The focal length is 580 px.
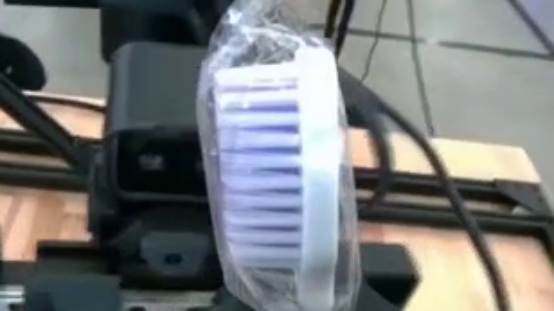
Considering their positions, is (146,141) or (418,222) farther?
(418,222)

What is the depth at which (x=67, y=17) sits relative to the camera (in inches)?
102.50

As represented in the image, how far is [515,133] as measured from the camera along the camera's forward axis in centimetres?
251.4

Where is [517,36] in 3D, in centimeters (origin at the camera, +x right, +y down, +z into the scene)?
(131.6, -64.8, 330.5)

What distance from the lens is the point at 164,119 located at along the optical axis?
183 mm

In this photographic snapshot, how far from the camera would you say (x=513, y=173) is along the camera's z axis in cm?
76.0

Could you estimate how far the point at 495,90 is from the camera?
278.6 cm

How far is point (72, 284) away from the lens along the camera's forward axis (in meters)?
0.174

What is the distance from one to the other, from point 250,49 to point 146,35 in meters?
0.152

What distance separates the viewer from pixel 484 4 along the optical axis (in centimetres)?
358.7

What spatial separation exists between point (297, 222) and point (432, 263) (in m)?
0.576

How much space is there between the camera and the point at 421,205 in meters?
0.672

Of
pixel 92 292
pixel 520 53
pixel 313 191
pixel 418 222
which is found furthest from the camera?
pixel 520 53

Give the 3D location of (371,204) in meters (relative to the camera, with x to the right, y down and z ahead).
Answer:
(0.104, 0.054, 0.649)

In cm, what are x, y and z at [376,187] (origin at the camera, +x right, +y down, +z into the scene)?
(11.3, 3.8, 67.4)

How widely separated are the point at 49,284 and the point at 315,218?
124 millimetres

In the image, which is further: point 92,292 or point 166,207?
point 166,207

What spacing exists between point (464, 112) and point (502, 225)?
6.576 ft

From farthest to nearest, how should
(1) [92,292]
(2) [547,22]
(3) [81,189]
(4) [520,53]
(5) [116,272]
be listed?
(2) [547,22]
(4) [520,53]
(3) [81,189]
(5) [116,272]
(1) [92,292]

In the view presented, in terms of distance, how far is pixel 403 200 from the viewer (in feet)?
2.230

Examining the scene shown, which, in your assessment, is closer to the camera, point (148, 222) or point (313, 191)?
point (313, 191)

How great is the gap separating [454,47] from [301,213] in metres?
3.183
